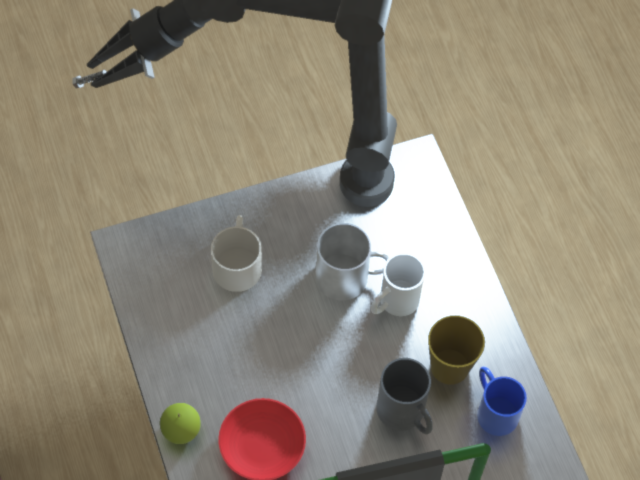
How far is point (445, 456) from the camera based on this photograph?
194.5 centimetres

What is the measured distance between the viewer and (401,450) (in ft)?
7.815

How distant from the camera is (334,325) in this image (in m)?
2.484

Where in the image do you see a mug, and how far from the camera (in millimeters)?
[344,255], 2543 millimeters

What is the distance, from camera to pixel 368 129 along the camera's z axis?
241.2 cm

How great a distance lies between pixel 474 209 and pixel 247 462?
4.076ft

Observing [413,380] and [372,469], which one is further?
[413,380]

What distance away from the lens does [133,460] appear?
10.225 feet

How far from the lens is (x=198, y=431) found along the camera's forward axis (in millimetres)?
2357

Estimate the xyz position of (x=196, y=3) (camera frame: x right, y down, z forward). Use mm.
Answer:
(-196, -374, 2354)

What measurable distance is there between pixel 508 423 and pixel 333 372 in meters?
0.299

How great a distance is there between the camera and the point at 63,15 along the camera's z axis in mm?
3660

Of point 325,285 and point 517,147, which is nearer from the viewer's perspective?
point 325,285

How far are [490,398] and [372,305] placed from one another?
0.245m

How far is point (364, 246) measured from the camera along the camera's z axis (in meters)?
2.477

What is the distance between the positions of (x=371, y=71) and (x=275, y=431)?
1.954 ft

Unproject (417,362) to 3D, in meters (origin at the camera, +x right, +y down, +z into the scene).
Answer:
(0.153, 0.192, 2.333)
